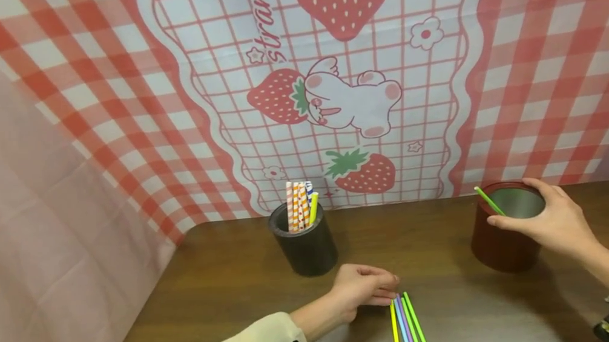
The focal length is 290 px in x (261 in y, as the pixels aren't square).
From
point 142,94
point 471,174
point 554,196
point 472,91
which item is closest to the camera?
point 554,196

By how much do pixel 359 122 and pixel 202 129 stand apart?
292 mm

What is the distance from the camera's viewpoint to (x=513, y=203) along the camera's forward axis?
0.451 meters

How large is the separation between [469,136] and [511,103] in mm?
87

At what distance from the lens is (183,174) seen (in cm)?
66.9

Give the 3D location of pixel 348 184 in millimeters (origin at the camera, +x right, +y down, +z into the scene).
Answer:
(97, 32, 635)

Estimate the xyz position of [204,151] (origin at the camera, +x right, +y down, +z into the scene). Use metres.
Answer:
(-0.201, -0.044, 0.607)

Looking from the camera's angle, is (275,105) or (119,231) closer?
(275,105)

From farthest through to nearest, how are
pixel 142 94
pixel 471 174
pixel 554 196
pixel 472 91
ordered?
1. pixel 471 174
2. pixel 142 94
3. pixel 472 91
4. pixel 554 196

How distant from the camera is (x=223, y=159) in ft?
2.037

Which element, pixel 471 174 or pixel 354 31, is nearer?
pixel 354 31

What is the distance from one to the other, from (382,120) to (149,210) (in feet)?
1.777

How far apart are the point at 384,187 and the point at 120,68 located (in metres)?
0.540

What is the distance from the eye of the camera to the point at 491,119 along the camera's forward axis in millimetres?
500

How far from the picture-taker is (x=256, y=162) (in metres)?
0.617

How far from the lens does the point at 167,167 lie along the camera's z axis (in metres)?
0.656

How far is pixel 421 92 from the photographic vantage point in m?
0.466

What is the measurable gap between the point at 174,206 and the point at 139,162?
0.152m

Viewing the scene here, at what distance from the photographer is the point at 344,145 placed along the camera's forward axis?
561mm

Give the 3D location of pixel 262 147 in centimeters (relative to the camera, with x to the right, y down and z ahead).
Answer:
(-8.3, -5.1, 58.4)

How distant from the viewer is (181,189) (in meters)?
0.706

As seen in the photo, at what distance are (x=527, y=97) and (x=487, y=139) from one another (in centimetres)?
10.0

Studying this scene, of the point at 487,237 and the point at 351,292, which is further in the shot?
the point at 487,237
